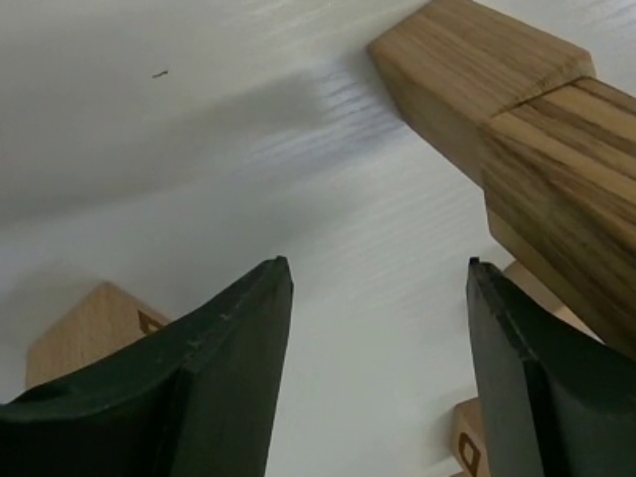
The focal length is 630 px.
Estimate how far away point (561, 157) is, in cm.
11.3
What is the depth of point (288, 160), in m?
0.179
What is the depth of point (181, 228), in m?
0.174
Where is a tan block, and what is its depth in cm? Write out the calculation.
Location: (107, 319)
Edge pixels: (27, 359), (139, 301)
Size in pixels = √((139 − 27)² + (359 − 301)²) = 126 px
Actual size ≈ 3.2 cm
Depth = focal length × actual size ÷ size in pixels = 630 × 3.2 ÷ 126 = 16.0 cm
